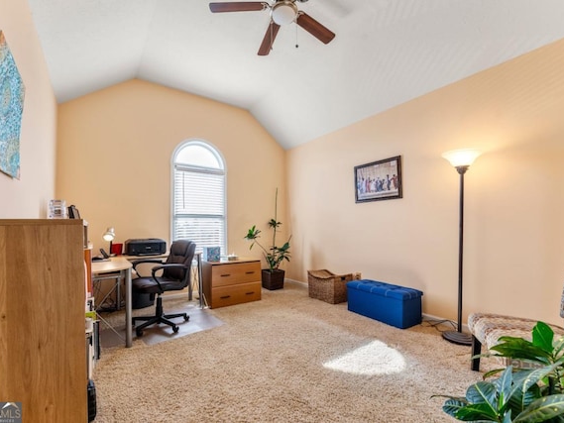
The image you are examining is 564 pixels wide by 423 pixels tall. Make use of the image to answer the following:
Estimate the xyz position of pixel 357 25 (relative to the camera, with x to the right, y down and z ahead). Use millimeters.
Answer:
(772, -1920, 2864)

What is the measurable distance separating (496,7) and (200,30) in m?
2.73

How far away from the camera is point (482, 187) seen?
2788 millimetres

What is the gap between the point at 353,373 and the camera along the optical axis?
207 centimetres

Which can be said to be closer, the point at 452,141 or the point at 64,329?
the point at 64,329

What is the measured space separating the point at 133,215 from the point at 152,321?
1655 millimetres

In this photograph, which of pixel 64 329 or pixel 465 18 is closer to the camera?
pixel 64 329

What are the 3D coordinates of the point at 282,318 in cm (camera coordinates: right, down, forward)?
(0, 126, 325)

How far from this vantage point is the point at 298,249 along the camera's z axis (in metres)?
5.08

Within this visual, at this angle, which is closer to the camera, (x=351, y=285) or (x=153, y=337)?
(x=153, y=337)

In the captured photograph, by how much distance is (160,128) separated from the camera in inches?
162

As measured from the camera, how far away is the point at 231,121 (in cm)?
480

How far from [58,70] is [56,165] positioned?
1.20 metres

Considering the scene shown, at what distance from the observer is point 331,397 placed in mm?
1788

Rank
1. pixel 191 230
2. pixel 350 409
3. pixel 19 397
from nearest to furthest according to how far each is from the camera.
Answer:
pixel 19 397
pixel 350 409
pixel 191 230

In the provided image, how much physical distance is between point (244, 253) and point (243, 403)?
3.17 m

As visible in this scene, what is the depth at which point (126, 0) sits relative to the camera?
2262mm

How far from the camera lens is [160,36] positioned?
3038mm

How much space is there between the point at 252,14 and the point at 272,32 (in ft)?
1.94

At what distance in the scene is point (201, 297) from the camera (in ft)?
12.0

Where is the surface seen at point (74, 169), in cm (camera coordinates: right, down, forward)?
(-268, -54, 350)

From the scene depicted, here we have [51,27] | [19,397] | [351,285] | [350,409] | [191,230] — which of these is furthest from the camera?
[191,230]

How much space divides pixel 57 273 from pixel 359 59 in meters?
3.45
